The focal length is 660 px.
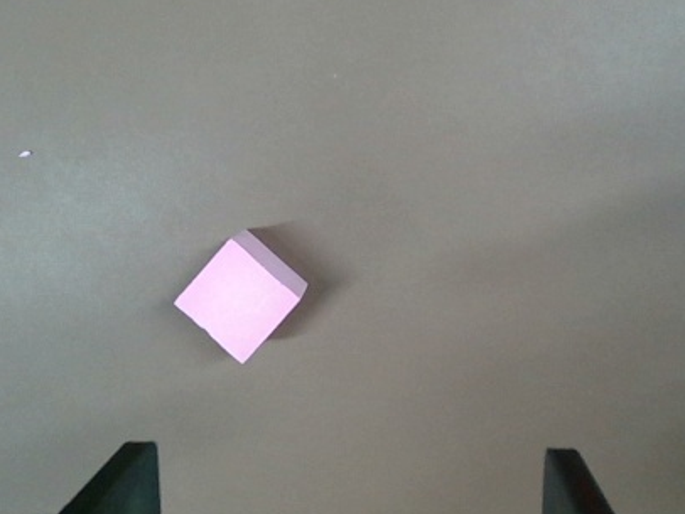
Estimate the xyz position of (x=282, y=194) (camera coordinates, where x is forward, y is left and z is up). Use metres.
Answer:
(0.492, 0.044, 0.047)

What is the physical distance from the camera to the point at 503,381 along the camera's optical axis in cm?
50.4

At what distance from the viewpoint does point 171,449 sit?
0.523 metres

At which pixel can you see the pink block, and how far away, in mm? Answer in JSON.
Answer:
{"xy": [242, 295], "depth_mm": 443}

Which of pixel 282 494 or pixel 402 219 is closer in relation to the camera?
pixel 402 219

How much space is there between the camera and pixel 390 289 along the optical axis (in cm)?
49.8

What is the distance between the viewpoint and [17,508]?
21.09 inches

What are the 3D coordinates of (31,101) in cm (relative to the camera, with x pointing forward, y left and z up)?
(49.2, 22.7, 11.4)

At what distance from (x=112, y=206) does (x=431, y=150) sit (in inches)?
9.50

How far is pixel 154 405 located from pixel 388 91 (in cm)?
29.9

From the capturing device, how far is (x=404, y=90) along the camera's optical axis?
1.569 ft

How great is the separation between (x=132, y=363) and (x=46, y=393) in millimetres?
71

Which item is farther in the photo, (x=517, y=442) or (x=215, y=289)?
(x=517, y=442)

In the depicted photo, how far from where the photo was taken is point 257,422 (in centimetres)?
51.7

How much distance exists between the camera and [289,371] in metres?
0.510

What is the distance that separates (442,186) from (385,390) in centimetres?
16.3

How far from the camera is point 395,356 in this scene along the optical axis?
505 millimetres

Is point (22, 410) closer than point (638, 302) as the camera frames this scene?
No
